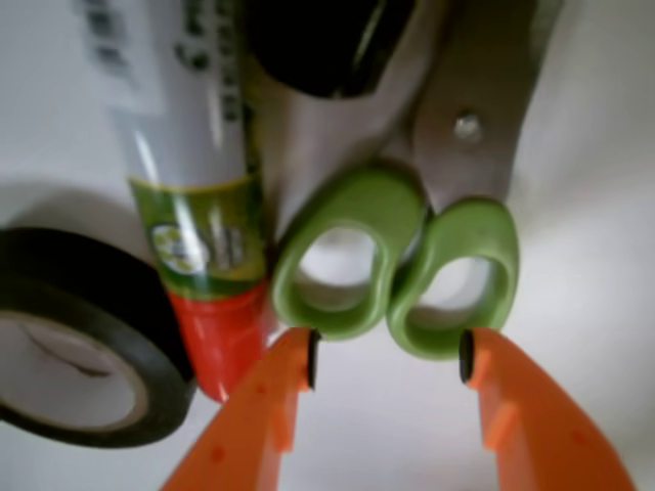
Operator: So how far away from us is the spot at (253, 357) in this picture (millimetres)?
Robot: Approximately 75mm.
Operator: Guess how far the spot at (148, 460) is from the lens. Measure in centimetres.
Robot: Somewhere near 13.2cm.
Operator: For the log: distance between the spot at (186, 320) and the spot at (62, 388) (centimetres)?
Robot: I get 6.1cm.
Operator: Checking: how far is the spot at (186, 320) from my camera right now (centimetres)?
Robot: 6.5cm or so.
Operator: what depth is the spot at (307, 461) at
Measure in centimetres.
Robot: Roughly 13.1cm from the viewpoint.
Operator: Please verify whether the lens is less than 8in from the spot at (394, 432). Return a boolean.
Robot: true
